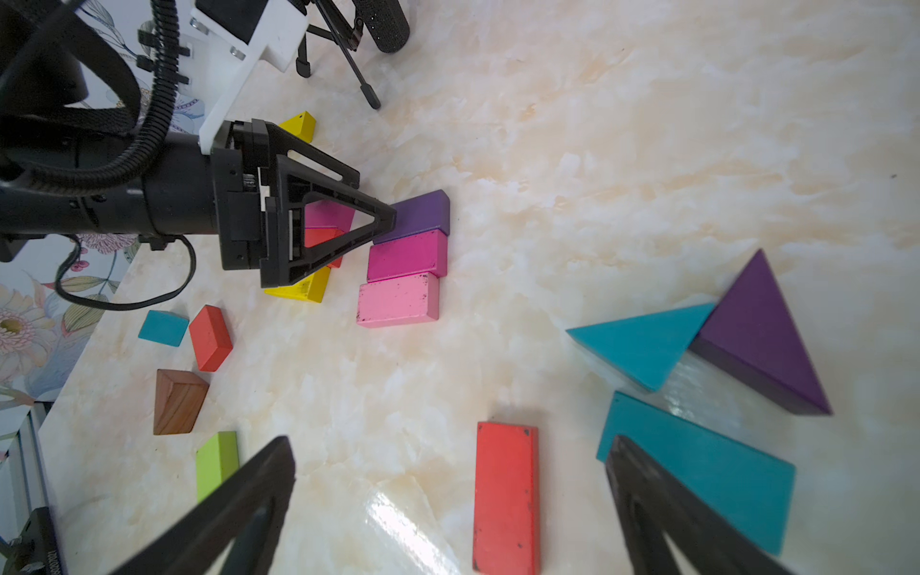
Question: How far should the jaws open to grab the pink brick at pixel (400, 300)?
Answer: 3.1cm.

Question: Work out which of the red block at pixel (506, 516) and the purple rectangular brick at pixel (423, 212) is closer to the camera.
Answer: The red block.

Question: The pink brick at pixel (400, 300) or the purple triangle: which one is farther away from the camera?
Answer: The pink brick.

